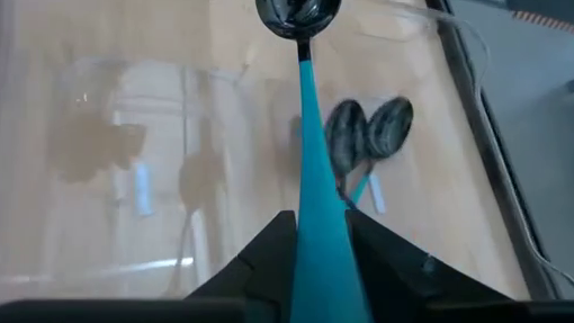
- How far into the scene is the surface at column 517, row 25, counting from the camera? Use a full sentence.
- The surface at column 517, row 25 is at a depth of 2390 millimetres.
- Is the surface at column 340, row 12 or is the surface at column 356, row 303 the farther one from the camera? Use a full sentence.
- Between the surface at column 356, row 303 and the surface at column 340, row 12, the one that lies farther from the camera is the surface at column 340, row 12.
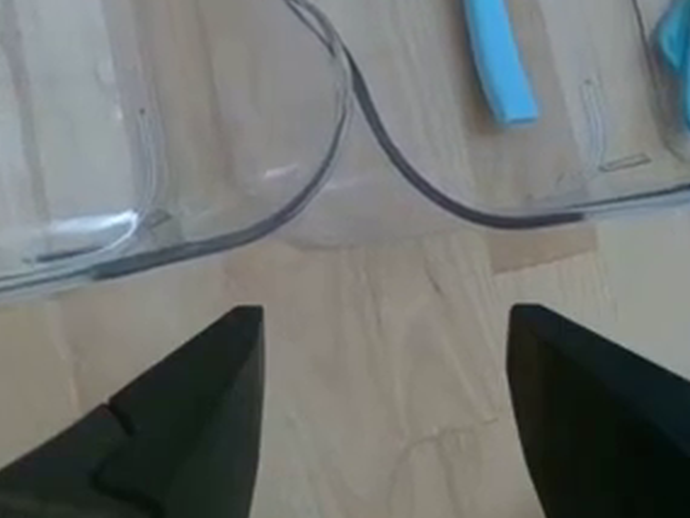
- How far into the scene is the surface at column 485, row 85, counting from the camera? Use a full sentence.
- The surface at column 485, row 85 is at a depth of 275 millimetres.
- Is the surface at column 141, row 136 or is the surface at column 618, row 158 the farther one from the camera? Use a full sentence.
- Between the surface at column 618, row 158 and the surface at column 141, row 136, the one that lies farther from the camera is the surface at column 618, row 158.
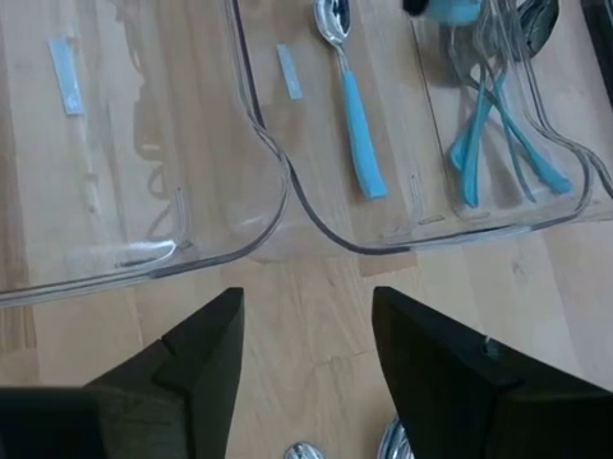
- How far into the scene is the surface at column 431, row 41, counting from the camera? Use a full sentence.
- The surface at column 431, row 41 is at a depth of 342 millimetres.
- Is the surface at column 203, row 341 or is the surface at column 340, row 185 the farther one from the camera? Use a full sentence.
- Between the surface at column 340, row 185 and the surface at column 203, row 341, the one that lies farther from the camera is the surface at column 340, row 185.
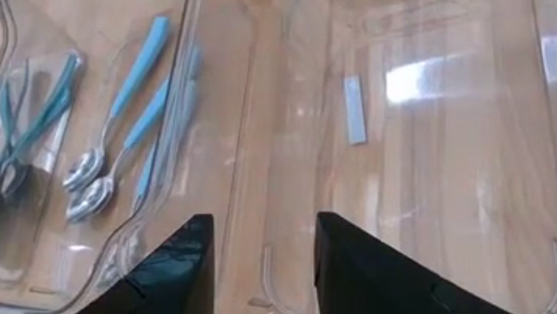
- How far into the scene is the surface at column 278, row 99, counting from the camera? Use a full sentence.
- The surface at column 278, row 99 is at a depth of 337 millimetres.
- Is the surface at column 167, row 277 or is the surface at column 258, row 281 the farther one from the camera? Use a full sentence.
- Between the surface at column 258, row 281 and the surface at column 167, row 277, the one that lies farther from the camera is the surface at column 258, row 281.
